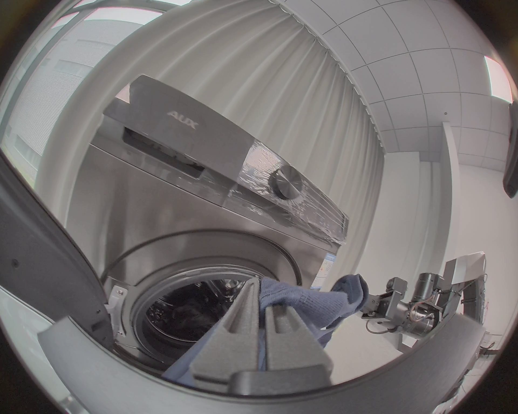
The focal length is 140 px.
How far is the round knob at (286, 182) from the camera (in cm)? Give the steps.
Actual span ≈ 5.7 cm
Edges: (284, 165), (289, 199)
Span in pixels = √((289 − 284)² + (199 − 165)²) = 34 px
Distance from the camera = focal length × actual span / span in pixels = 140 × 5.7 / 34 = 23.5 cm
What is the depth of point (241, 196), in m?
0.20
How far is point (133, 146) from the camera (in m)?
0.13
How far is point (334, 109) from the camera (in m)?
1.10
